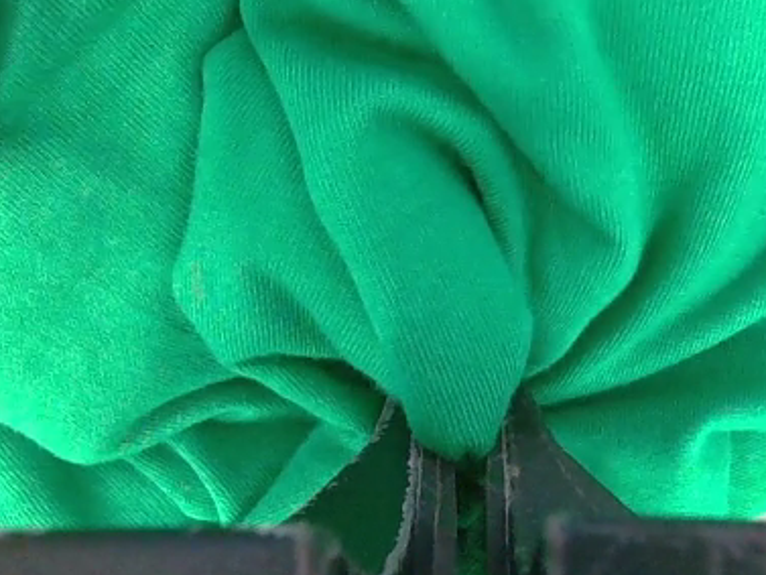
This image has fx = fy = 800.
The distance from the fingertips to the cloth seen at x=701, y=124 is 6.3 cm.
